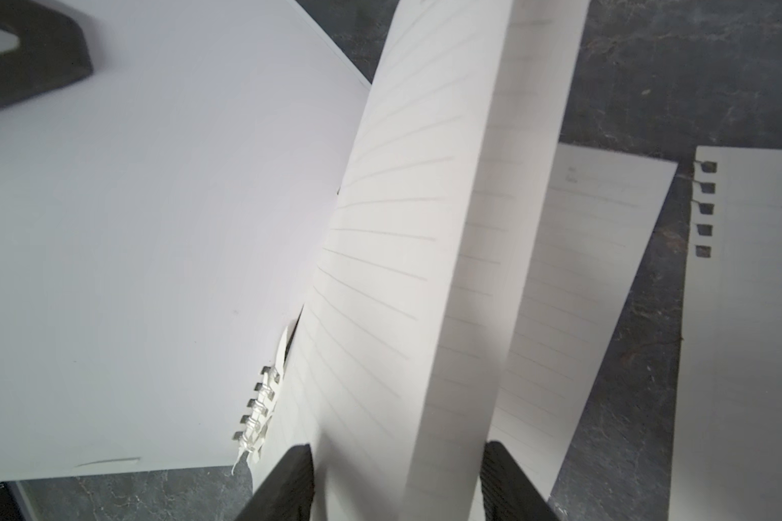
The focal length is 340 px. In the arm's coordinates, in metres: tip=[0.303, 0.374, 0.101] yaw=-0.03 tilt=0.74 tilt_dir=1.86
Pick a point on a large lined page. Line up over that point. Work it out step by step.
Large lined page: pixel (780, 510)
Where the gripper would land: (397, 474)
Error right in the image: about 0.133 m
Error up in the image: about -0.023 m
Image right, in the arm's axes = (cos(yaw), sin(yaw)) = (cos(-0.03), sin(-0.03)) = (1.000, -0.030)
Image up, in the arm's axes = (-sin(yaw), cos(yaw)) = (0.030, 1.000)
Move = error right * image right + error up * image up = 0.133 * (1.000, -0.030) + (-0.023) * (0.030, 1.000) = (0.132, -0.027) m
Goal = tip + move = (0.303, 0.374) + (0.132, -0.027) = (0.435, 0.347) m
Length of the move = sqrt(0.132^2 + (-0.027)^2) = 0.135 m
Already lined up (within 0.02 m)? 0.135 >= 0.02, so no
